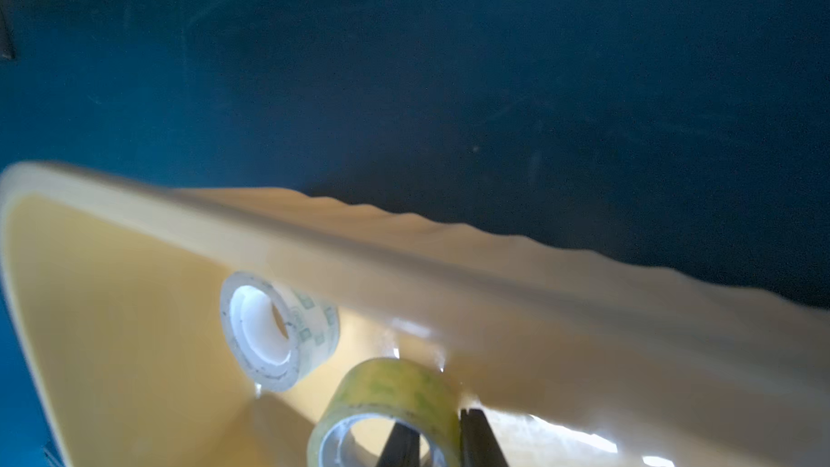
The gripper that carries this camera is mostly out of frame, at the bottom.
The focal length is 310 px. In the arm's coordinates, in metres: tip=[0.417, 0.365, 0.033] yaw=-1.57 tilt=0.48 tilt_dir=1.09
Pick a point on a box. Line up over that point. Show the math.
Box: at (111, 378)
Going straight down, the gripper lands at: (447, 407)
Error right in the image ≈ -0.099 m
Error up in the image ≈ 0.013 m
Image right, in the arm's axes = (cos(yaw), sin(yaw)) = (cos(-1.57), sin(-1.57)) = (0.001, -1.000)
Image up, in the arm's axes = (-sin(yaw), cos(yaw)) = (1.000, 0.001)
Move = error right × image right + error up × image up = -0.099 × (0.001, -1.000) + 0.013 × (1.000, 0.001) = (0.013, 0.099) m
Goal = tip + move = (0.417, 0.365) + (0.013, 0.099) = (0.430, 0.464) m
Distance to move = √(0.013² + 0.099²) = 0.100 m
Lined up to begin with (within 0.02 m)? 0.100 ≥ 0.02, so no
